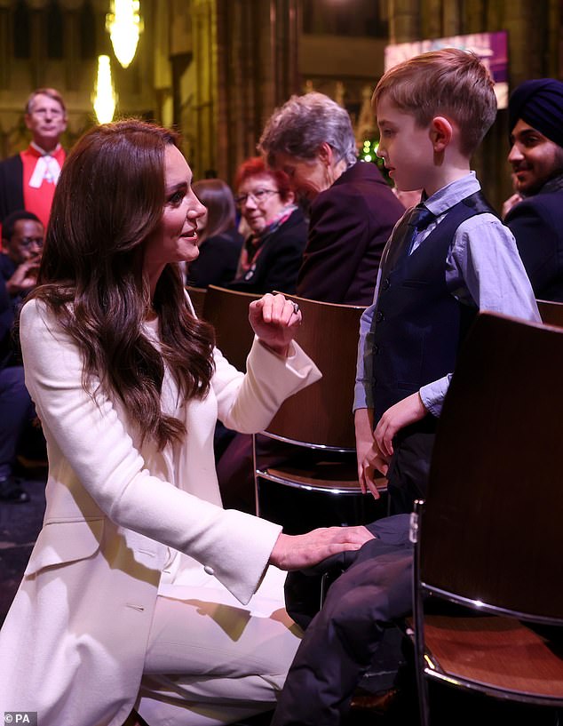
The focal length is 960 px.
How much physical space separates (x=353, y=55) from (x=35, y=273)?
17.4 metres

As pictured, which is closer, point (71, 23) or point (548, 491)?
point (548, 491)

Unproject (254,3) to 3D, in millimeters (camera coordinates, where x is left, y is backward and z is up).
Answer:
(411, -14531, 5448)

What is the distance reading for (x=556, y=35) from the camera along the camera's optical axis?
27.4 ft

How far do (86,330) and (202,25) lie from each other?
17.3 m

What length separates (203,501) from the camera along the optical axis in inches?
74.3

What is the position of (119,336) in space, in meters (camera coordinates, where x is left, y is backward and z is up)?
(0.33, -1.95, 0.05)

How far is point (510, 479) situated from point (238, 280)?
329 cm

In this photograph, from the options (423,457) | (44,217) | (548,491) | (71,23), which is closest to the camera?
(548,491)

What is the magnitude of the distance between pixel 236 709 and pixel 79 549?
52 cm

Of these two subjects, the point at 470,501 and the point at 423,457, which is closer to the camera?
the point at 470,501

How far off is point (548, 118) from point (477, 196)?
1.17 metres

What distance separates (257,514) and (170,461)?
42.3 inches

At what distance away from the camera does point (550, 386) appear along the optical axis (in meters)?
1.41

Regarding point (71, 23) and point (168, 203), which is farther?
point (71, 23)

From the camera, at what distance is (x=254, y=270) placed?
443cm

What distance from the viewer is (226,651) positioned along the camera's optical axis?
1995 millimetres

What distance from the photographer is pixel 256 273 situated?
4410 mm

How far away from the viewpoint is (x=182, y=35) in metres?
20.4

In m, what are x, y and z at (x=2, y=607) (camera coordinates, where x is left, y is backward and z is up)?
(0.91, -3.13, -0.80)

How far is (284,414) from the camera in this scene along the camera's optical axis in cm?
301

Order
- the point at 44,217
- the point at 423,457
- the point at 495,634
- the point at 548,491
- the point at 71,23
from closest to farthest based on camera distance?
the point at 548,491, the point at 495,634, the point at 423,457, the point at 44,217, the point at 71,23

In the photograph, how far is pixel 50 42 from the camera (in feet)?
80.8
